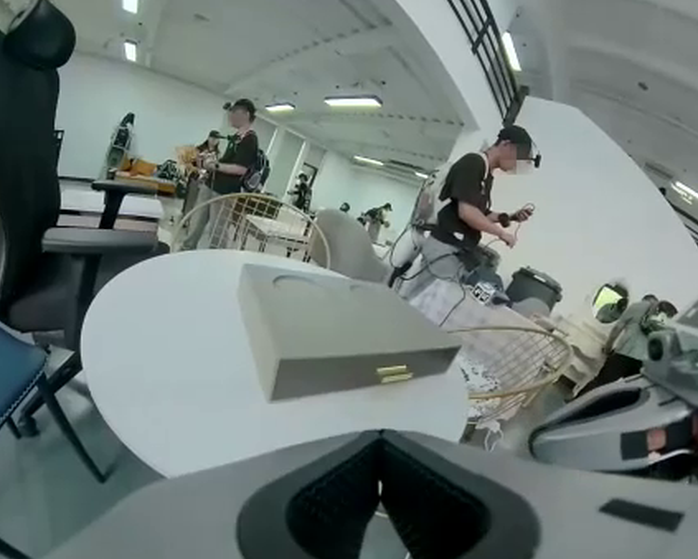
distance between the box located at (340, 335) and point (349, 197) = 591 centimetres
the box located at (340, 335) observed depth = 22 centimetres
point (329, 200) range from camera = 576 centimetres
